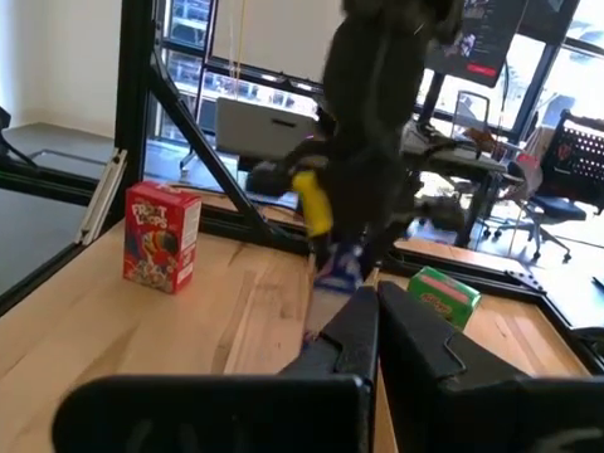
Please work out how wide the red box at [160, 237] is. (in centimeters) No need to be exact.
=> Something like 8 cm.
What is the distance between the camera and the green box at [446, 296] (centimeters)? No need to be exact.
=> 43 cm, roughly.
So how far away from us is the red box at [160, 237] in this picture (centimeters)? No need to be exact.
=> Somewhere near 48 cm.
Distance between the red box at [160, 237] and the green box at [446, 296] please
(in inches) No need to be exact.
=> 13 in
